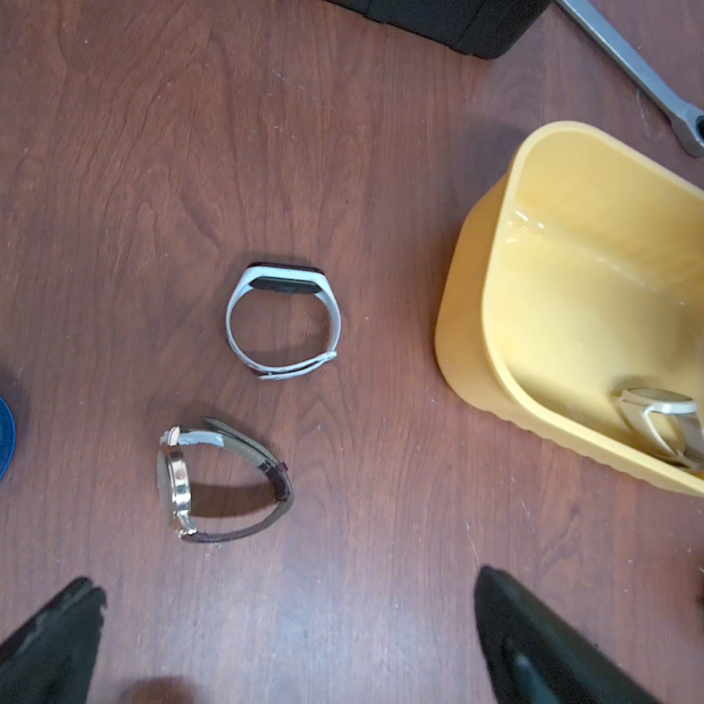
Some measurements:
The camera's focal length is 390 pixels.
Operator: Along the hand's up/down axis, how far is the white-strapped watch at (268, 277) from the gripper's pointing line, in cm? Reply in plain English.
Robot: The white-strapped watch at (268, 277) is 2.6cm up.
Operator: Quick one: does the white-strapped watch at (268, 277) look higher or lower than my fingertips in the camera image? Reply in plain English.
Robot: In the camera image, the white-strapped watch at (268, 277) appears higher than the fingertips.
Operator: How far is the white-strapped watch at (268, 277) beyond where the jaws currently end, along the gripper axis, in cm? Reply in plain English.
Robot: I'd say 15.5cm.
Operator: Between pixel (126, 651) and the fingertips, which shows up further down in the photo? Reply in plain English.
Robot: Pixel (126, 651) is further down in the photo.
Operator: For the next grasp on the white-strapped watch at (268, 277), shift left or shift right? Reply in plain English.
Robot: I'm going with left.
